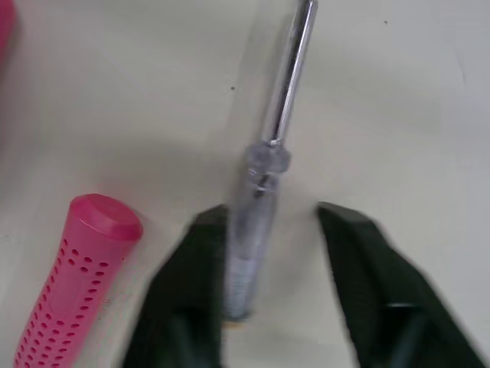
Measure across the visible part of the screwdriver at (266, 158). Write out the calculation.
Actual span: about 1.3 cm
Edge pixels: (246, 153), (288, 164)
Apparent span = sqrt((288 - 246)^2 + (164 - 153)^2) = 43 px
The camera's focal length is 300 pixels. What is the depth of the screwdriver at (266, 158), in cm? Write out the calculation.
Distance = focal length * actual span / apparent span = 300 * 1.3 / 43 = 9.1 cm
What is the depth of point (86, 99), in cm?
8.4
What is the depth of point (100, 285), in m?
0.104
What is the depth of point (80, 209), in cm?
9.3
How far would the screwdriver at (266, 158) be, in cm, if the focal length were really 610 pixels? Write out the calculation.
Distance = focal length * actual span / apparent span = 610 * 1.3 / 43 = 18.4 cm
